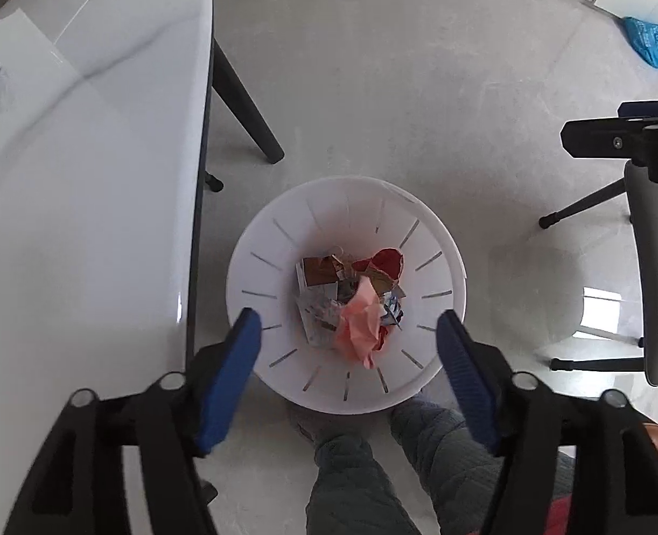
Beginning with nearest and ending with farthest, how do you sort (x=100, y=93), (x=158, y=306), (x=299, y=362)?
(x=158, y=306) → (x=100, y=93) → (x=299, y=362)

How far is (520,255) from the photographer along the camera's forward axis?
0.828 metres

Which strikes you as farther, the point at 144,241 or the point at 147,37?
the point at 147,37

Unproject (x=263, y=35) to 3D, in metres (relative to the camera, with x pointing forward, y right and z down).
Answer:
(1.021, -0.266, -0.868)

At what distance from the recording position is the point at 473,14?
96.5cm

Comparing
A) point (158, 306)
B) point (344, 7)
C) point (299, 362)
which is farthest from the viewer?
point (344, 7)

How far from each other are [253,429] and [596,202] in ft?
3.427

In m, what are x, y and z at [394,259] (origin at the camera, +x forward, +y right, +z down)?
(0.450, 0.089, -0.010)

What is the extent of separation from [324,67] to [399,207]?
858mm

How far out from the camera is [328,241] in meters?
0.483

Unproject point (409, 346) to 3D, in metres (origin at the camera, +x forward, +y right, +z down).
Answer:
(0.418, 0.104, 0.104)

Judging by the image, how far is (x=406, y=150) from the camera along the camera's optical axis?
35.39 inches

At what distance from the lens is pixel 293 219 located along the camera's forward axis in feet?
1.317

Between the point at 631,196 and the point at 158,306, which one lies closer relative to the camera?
the point at 158,306

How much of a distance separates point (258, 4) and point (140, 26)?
1329 millimetres

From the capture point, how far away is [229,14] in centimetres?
106.4

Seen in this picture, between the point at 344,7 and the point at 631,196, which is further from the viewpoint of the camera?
the point at 344,7

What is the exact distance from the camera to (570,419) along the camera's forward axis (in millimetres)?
60

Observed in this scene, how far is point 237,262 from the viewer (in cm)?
35.2

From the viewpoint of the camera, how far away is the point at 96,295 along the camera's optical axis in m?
0.123

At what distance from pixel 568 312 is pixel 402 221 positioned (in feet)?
2.495

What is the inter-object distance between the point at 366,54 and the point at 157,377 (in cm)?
116.4

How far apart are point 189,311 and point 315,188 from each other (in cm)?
26.6
